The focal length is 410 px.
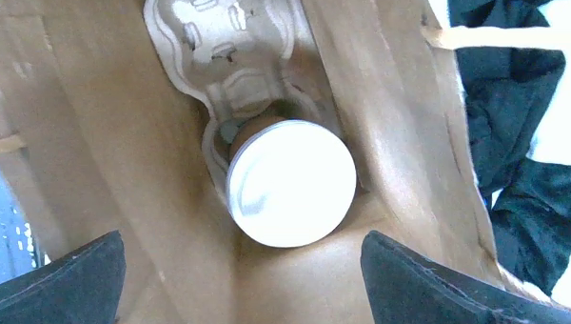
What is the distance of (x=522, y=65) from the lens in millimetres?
414

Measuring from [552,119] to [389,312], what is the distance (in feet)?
1.21

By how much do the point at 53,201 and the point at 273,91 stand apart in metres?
0.24

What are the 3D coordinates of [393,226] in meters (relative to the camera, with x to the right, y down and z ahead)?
(0.070, 0.042, 0.275)

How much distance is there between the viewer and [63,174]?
0.459 feet

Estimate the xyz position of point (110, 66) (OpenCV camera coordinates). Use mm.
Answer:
(-90, -49, 207)

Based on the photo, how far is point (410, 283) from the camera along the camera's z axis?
106 millimetres

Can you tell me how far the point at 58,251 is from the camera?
12.6 cm

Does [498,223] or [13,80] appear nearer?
[13,80]

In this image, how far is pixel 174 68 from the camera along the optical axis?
0.32 meters

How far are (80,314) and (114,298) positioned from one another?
0.093 ft

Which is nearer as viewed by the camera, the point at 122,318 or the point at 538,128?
the point at 122,318

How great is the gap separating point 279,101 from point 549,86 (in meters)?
0.25

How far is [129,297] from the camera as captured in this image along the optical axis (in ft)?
0.50

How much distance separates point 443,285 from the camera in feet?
0.31

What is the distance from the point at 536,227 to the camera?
0.41 m

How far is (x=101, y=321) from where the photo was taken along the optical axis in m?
0.12

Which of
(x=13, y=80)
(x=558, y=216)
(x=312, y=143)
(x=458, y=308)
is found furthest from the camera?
(x=558, y=216)

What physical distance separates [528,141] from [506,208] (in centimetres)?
7.0

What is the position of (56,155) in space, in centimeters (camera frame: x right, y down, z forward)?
(-8.1, -0.2, 13.9)

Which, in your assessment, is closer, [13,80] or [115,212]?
[13,80]

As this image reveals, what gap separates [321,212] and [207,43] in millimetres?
162

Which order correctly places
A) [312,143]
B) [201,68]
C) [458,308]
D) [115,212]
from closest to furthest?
[458,308], [115,212], [312,143], [201,68]
